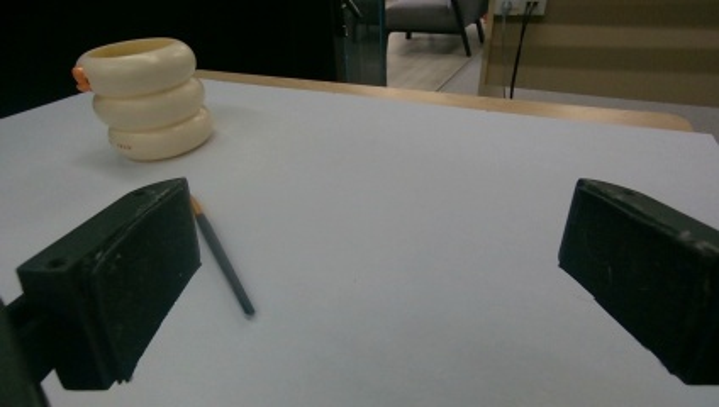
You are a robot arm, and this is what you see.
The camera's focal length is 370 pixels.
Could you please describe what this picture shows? A robot gripper's two dark jaws frame a white tabletop holding a cream-coloured, ring-stacked container and a thin dark stick with an orange end, with a chair in the background.
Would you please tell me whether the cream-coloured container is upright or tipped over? The cream-coloured container is upright.
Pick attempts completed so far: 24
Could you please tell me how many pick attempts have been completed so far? 24 pick attempts.
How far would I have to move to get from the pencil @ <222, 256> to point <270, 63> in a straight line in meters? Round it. 1.47 m
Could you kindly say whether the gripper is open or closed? It is open.
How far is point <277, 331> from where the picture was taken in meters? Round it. 0.19 m
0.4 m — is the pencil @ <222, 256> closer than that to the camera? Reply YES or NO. YES
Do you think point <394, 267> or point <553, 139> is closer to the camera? point <394, 267>
